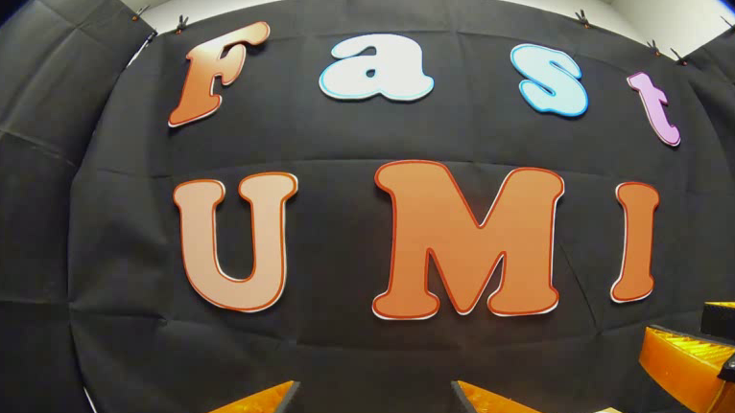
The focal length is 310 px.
Which of these is closer to the viewer: the spot at pixel (x=345, y=320) or the spot at pixel (x=314, y=66)?
The spot at pixel (x=345, y=320).
Which of these is closer to the viewer: the spot at pixel (x=486, y=57) or the spot at pixel (x=518, y=361)?
The spot at pixel (x=518, y=361).
For this image, determine the depth of the spot at pixel (x=163, y=348). Answer in centimetres. Round it.
~56 centimeters.
Estimate the camera's range to the spot at pixel (x=417, y=378). Answer in centimetres. Round it.
~53 centimeters.
Along the viewing direction, how far away is the spot at pixel (x=330, y=359)? Answer in centimetres. Round it.
~54 centimeters.
Estimate how far the spot at pixel (x=345, y=320) lies from the spot at pixel (x=314, y=66) in the physical scene. Answer in centimetres. Round it.
~62 centimeters.
